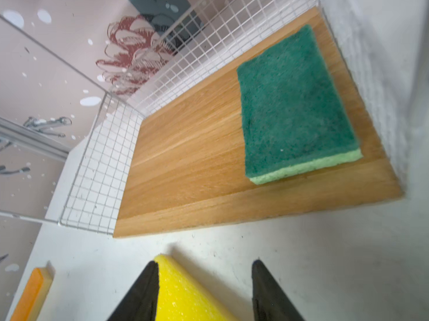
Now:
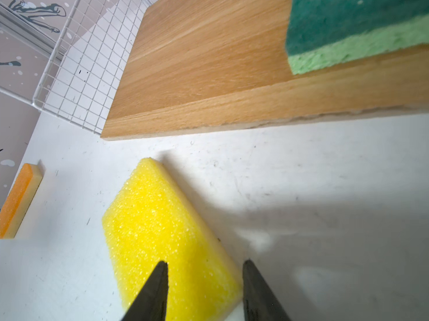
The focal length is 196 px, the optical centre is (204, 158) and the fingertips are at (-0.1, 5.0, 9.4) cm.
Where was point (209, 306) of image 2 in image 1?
out of view
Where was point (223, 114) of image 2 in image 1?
[214, 215]
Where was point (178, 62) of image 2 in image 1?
[173, 169]
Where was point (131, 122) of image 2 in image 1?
[139, 222]
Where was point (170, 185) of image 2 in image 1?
[183, 275]
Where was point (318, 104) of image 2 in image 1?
[276, 207]
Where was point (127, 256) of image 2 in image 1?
out of view
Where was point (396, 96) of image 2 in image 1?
[320, 202]
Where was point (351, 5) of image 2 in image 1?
[277, 151]
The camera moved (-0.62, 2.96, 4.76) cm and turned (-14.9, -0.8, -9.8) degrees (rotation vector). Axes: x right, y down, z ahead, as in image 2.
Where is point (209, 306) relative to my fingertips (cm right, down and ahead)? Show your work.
Match in image 1: out of view, so can't triangulate
Depth ≈ 9.5 cm
Right of the camera ≈ 0.2 cm
Down from the camera ≈ 6.8 cm
Offset = (right, down, depth) − fingertips = (0.2, 6.8, 9.5) − (-0.1, 5.0, 9.4) = (0.3, 1.8, 0.1) cm
Would closing now pinch that exact spot? maybe
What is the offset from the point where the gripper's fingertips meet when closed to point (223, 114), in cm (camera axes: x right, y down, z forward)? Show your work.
Match in image 1: (214, 215)
Lens distortion: small, but non-square pixels can throw off triangulation
Depth ≈ 13.1 cm
Right of the camera ≈ 1.3 cm
Down from the camera ≈ -2.7 cm
Offset = (right, down, depth) − fingertips = (1.3, -2.7, 13.1) − (-0.1, 5.0, 9.4) = (1.4, -7.7, 3.7) cm
Would closing now pinch that exact spot? no
